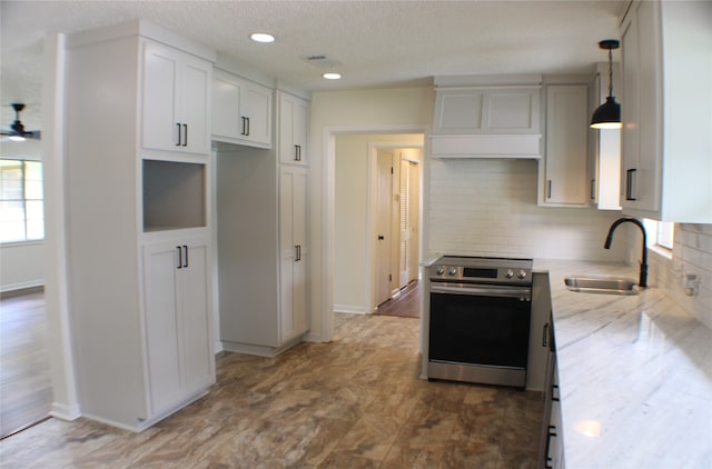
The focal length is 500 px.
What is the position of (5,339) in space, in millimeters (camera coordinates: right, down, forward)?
(-3486, 1044, 4992)

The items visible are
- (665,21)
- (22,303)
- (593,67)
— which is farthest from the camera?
(22,303)

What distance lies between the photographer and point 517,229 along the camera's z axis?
4.25m

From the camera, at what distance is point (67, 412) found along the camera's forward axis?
3189 mm

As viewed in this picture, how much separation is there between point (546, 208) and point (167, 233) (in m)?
2.96

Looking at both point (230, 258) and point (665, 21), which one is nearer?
point (665, 21)

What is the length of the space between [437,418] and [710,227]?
1959 mm

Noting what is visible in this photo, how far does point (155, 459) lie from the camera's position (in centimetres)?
273

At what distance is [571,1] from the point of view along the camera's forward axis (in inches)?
96.3

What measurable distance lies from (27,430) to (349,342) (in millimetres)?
2693

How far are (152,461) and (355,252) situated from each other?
3.70m

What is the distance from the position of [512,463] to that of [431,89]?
3020mm

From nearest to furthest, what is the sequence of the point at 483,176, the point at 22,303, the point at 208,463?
the point at 208,463 < the point at 483,176 < the point at 22,303

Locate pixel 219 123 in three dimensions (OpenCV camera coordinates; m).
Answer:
(-0.98, -0.80, 3.63)

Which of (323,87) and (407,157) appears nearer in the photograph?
(323,87)

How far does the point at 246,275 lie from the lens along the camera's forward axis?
4422mm

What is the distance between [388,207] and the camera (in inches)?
260

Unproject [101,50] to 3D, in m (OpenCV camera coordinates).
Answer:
(-1.49, -1.08, 2.95)

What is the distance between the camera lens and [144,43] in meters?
2.86

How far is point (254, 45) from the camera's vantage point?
10.8 feet

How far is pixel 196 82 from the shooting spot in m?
3.25

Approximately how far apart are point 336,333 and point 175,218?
2282mm

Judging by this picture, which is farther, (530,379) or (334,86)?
(334,86)
